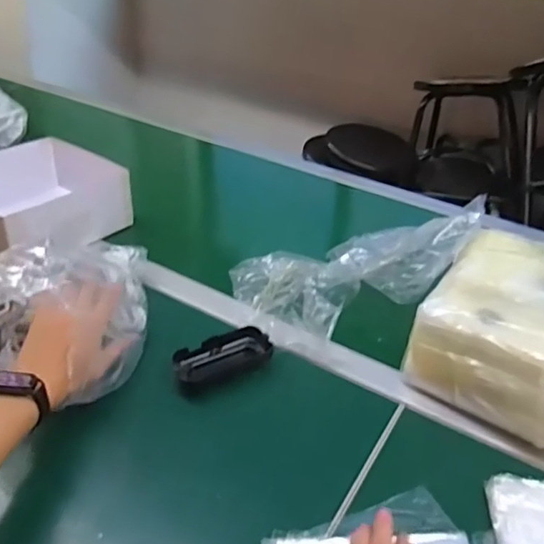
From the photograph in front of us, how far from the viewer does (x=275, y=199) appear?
111.20 inches

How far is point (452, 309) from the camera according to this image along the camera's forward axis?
0.565 meters

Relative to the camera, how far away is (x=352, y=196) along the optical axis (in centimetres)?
218.1

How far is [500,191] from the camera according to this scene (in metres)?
1.507

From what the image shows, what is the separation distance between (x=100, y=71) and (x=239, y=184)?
2.795ft

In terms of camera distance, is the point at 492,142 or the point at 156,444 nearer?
the point at 156,444

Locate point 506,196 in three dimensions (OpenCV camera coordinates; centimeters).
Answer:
(65.1, -21.3, 149.0)

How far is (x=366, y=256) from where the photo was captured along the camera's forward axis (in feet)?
2.543

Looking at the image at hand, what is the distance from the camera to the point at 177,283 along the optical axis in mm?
756

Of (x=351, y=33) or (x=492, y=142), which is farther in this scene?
(x=351, y=33)

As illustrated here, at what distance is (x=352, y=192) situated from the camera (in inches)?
84.04

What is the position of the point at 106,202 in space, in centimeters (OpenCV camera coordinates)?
(-24.3, -10.7, 83.6)

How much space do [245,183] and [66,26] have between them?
3.588 ft

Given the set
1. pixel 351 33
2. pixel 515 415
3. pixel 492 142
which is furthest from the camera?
pixel 351 33

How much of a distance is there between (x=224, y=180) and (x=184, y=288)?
2127 millimetres

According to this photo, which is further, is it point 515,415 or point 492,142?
point 492,142

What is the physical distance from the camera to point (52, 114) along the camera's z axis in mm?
2336

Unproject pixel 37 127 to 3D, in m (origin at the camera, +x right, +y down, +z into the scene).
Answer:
(-0.961, -0.609, 2.323)

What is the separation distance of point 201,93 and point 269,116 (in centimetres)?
33.9

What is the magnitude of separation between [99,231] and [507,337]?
0.584 metres

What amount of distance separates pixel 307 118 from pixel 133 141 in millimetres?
845

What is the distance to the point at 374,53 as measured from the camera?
2335 mm

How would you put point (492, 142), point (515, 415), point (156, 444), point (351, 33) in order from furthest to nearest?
1. point (351, 33)
2. point (492, 142)
3. point (156, 444)
4. point (515, 415)
